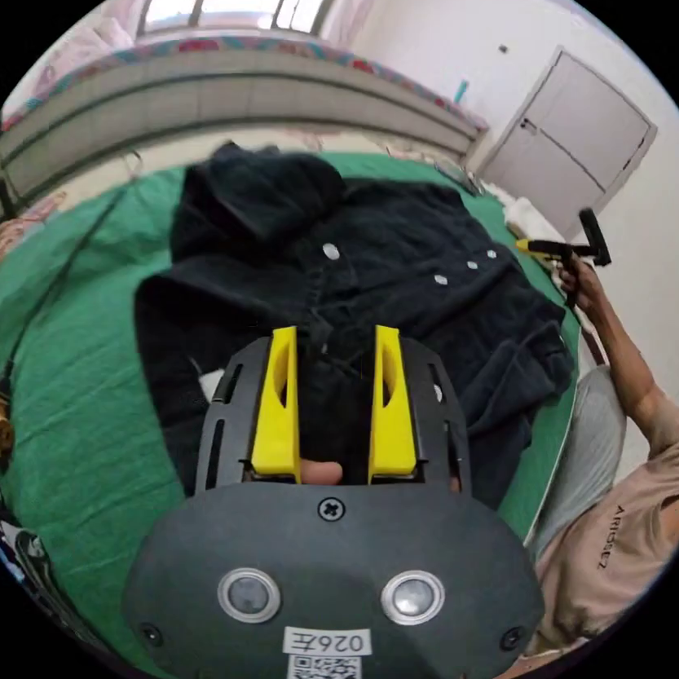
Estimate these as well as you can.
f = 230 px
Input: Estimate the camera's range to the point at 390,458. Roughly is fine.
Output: 7 cm
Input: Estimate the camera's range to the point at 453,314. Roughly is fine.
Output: 28 cm
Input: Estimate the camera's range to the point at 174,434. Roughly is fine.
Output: 13 cm
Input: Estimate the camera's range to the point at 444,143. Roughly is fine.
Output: 151 cm
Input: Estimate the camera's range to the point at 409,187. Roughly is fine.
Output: 41 cm
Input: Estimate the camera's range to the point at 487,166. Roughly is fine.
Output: 168 cm
